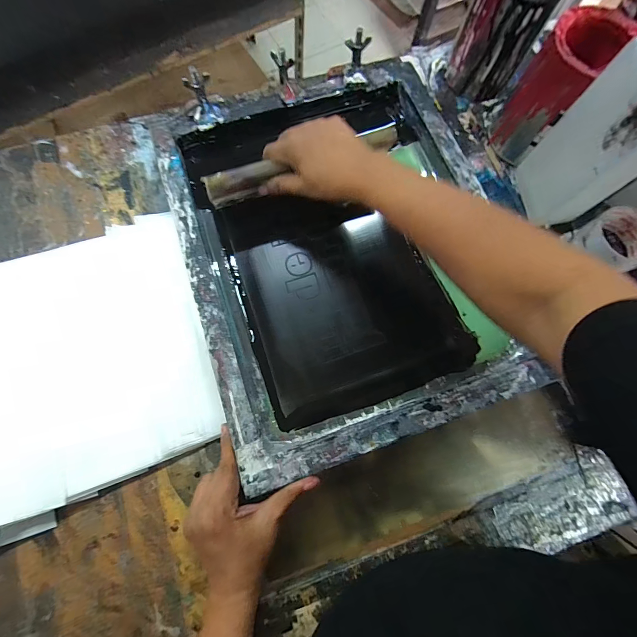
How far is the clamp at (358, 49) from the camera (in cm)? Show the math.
Endpoints: (368, 36), (354, 68)
Actual size ≈ 5.1 cm
Size in the image = sqrt((368 - 354)^2 + (68 - 36)^2) = 35 px
Focal length ≈ 330 px
Distance from the camera = focal length * actual size / size in the image = 330 * 5.1 / 35 = 48.1 cm
